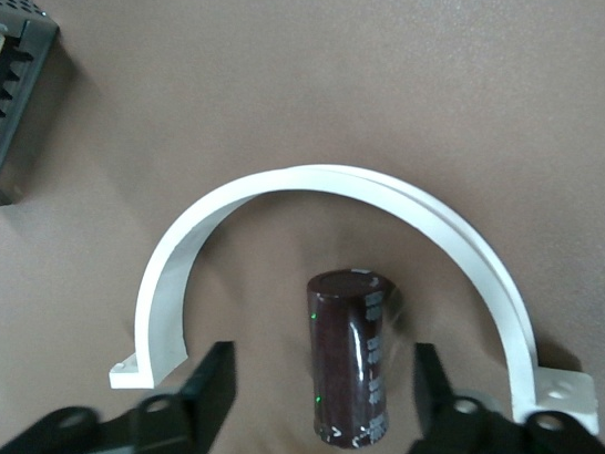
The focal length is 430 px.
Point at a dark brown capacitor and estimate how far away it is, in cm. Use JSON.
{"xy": [350, 354], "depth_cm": 14.6}
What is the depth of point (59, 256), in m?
0.219
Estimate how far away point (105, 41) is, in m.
0.185
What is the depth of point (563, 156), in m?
0.143
